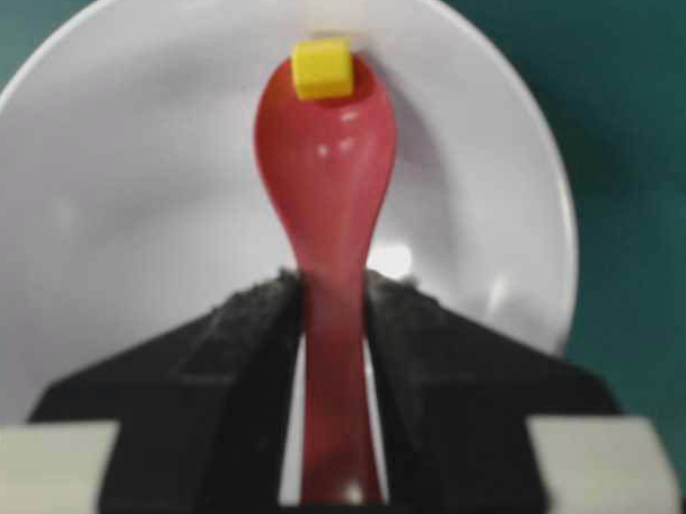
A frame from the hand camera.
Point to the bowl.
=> (103,231)
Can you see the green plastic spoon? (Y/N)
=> N
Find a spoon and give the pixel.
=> (328,175)
